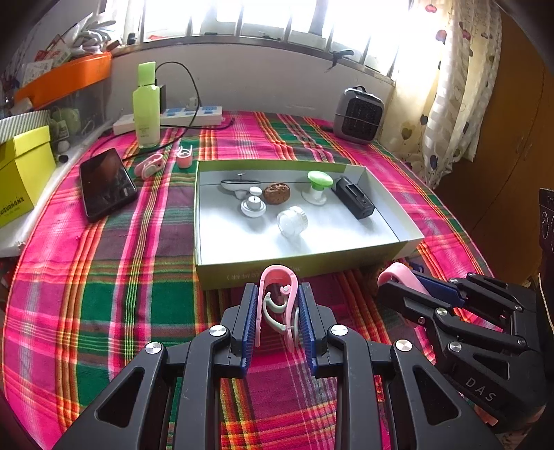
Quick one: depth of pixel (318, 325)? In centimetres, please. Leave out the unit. 8.1
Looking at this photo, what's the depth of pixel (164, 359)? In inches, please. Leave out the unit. 2.4
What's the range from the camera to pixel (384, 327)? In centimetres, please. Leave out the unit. 16.3
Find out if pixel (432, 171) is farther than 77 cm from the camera no
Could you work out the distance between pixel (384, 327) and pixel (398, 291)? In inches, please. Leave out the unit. 2.7
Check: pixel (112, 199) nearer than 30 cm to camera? yes
